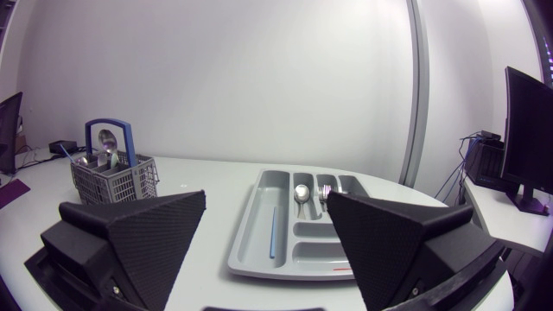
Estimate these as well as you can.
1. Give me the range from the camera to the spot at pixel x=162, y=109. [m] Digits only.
0.767
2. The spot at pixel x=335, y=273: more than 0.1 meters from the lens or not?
Yes
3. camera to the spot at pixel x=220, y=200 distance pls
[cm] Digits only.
47.9
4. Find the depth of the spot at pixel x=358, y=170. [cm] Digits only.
84.3
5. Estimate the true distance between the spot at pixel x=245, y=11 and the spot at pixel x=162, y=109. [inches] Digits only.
21.7
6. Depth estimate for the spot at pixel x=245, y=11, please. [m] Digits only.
0.680
